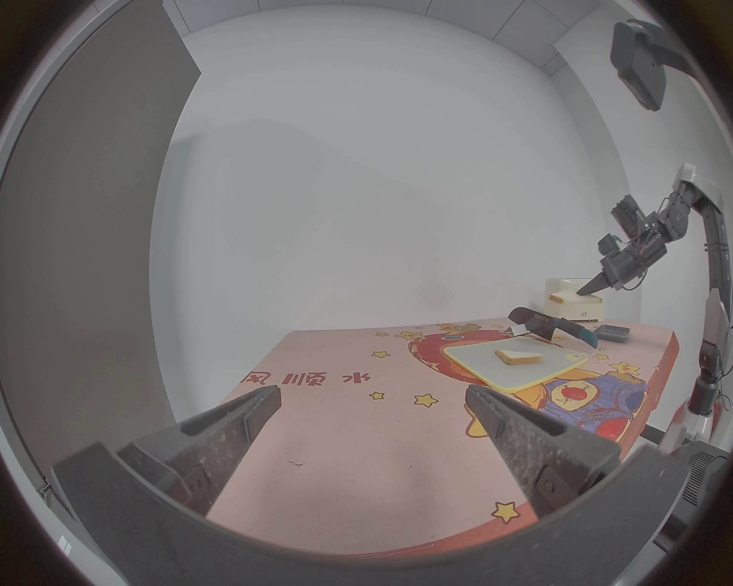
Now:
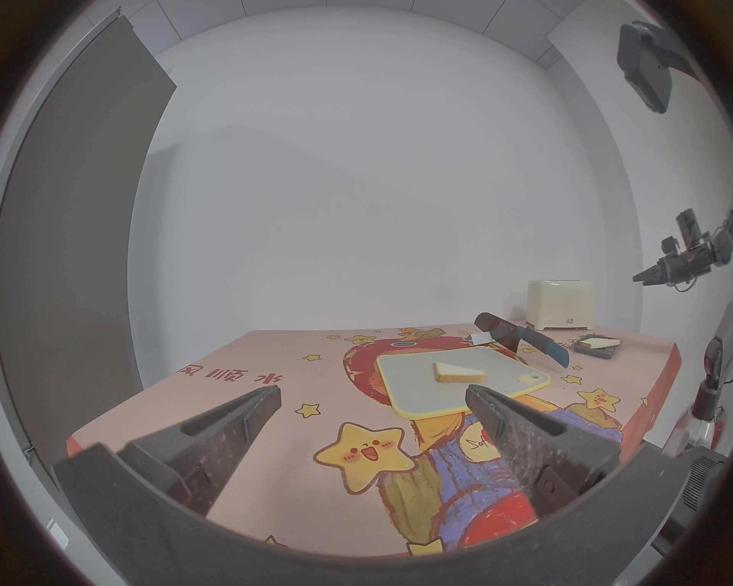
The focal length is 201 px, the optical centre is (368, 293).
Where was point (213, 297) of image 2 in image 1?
[246, 298]
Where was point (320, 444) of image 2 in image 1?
[462, 424]
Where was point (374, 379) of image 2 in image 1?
[455, 367]
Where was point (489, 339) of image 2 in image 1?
[525, 330]
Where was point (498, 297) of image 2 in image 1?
[518, 294]
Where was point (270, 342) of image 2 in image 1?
[322, 342]
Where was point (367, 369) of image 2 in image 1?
[441, 360]
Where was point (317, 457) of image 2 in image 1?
[469, 433]
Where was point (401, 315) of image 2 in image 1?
[437, 312]
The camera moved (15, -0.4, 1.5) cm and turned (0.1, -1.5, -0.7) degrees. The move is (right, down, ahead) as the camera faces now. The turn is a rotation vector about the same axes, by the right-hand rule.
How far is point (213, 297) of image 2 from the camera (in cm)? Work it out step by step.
Match in image 1: (246, 298)
Lens distortion: too large to triangulate
Estimated depth: about 58.3 cm
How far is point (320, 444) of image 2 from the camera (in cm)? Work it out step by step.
Match in image 1: (462, 424)
Lens distortion: too large to triangulate
Estimated depth: about 16.2 cm
